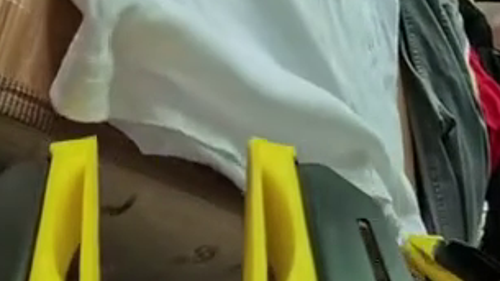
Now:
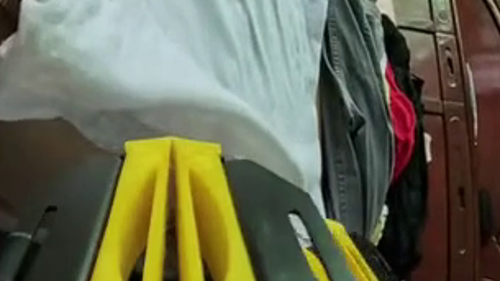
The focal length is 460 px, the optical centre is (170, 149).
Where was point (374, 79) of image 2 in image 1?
[459, 73]
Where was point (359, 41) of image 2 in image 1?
[439, 35]
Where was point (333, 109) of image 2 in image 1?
[420, 112]
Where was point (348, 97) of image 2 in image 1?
[434, 98]
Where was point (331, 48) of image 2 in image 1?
[410, 45]
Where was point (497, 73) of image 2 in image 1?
out of view
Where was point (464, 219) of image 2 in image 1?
out of view
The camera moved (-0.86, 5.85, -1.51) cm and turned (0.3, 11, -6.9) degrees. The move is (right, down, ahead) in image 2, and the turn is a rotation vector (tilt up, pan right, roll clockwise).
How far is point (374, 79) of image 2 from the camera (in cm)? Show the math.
Same point in image 1: (459, 73)
Lens distortion: too large to triangulate
Depth ≈ 83.1 cm
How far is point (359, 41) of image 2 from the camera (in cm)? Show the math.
Same point in image 1: (439, 35)
Lens distortion: too large to triangulate
Depth ≈ 84.5 cm
